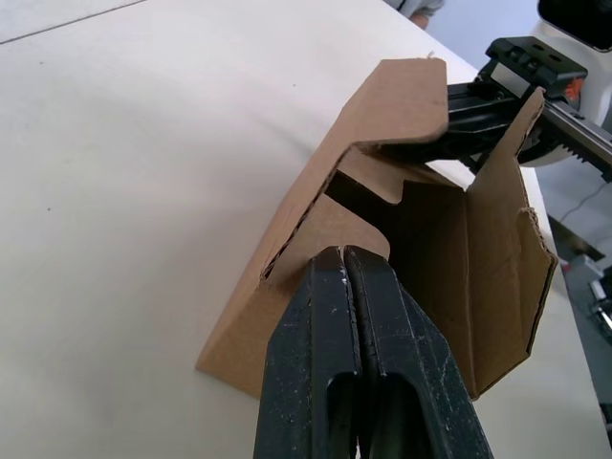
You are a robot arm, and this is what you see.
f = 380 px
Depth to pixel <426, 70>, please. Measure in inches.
4.9 inches
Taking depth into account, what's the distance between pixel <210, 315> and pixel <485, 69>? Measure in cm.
16.2 centimeters
